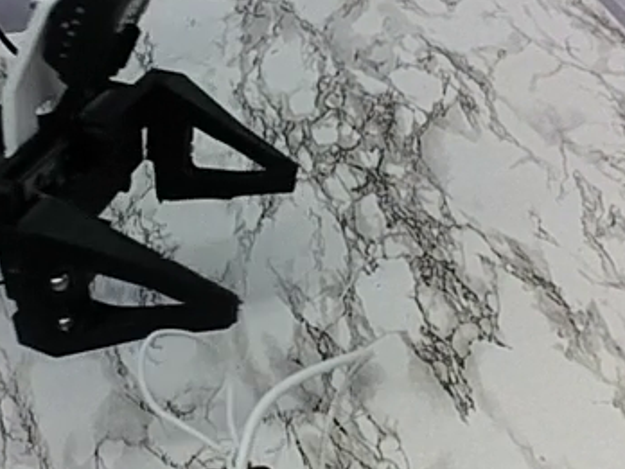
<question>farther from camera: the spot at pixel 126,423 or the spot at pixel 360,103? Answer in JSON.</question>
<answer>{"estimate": "spot at pixel 360,103"}</answer>
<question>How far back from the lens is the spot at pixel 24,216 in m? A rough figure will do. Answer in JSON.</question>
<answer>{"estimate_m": 0.20}</answer>
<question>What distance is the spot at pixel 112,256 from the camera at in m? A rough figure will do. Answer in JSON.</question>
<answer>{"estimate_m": 0.20}</answer>
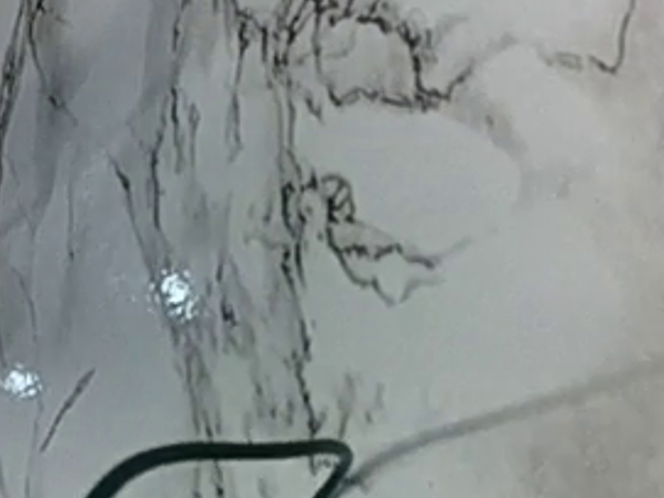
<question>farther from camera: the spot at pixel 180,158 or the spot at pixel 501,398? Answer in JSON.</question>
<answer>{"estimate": "spot at pixel 180,158"}</answer>
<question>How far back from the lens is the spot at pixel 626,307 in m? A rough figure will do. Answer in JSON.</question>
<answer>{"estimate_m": 0.09}</answer>
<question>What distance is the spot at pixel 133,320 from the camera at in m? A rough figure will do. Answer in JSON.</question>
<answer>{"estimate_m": 0.16}</answer>
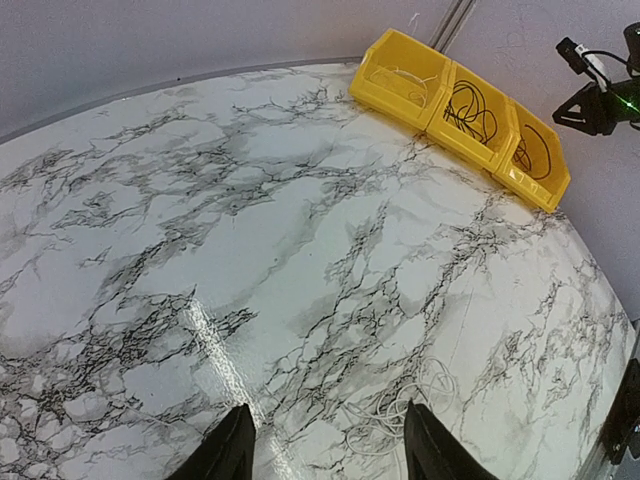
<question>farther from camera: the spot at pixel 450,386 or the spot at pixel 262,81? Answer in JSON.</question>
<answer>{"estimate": "spot at pixel 262,81"}</answer>
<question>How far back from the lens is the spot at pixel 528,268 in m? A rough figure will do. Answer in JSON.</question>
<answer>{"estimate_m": 0.41}</answer>
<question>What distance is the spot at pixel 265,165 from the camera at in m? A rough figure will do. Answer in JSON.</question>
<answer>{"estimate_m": 0.36}</answer>
